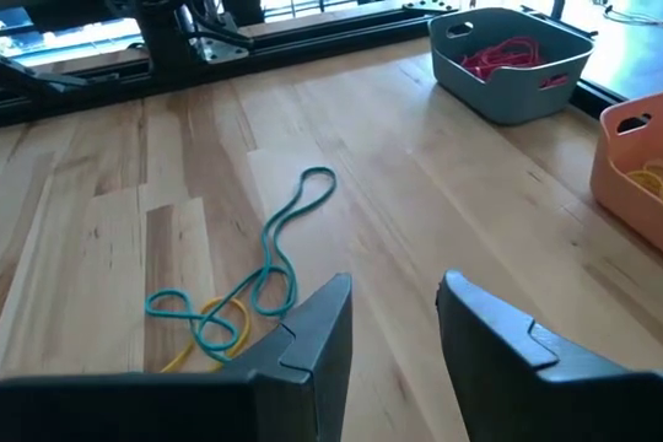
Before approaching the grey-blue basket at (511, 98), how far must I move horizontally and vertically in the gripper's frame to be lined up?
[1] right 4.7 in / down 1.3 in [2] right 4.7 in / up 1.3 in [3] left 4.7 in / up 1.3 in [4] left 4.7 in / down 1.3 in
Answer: 2
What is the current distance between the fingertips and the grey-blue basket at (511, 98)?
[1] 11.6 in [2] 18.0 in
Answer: 1
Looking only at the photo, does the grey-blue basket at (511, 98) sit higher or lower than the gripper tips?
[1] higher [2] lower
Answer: 1
